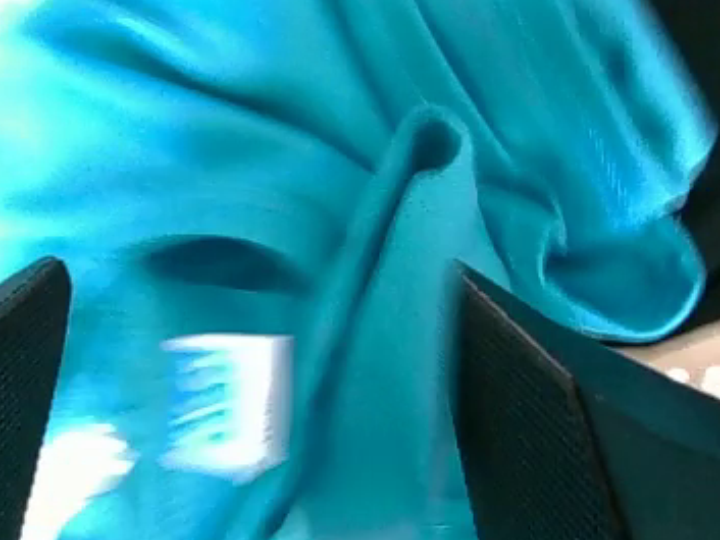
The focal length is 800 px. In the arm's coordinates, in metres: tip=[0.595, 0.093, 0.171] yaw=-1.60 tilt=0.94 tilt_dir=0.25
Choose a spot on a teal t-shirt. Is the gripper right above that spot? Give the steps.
Teal t-shirt: pixel (413, 274)
Where the gripper would land: (297, 254)
Gap right in the image ≈ 0.026 m
Gap up in the image ≈ -0.002 m
Image right, in the arm's axes = (cos(yaw), sin(yaw)) = (cos(-1.60), sin(-1.60)) = (-0.029, -1.000)
Image up, in the arm's axes = (-sin(yaw), cos(yaw)) = (1.000, -0.029)
Move = gap right × image right + gap up × image up = 0.026 × (-0.029, -1.000) + (-0.002) × (1.000, -0.029) = (-0.003, -0.026) m
Goal = tip + move = (0.595, 0.093) + (-0.003, -0.026) = (0.592, 0.067) m
Length of the move = √((-0.003)² + (-0.026)²) = 0.026 m
Lined up (within 0.02 m)? 0.026 ≥ 0.02, so no
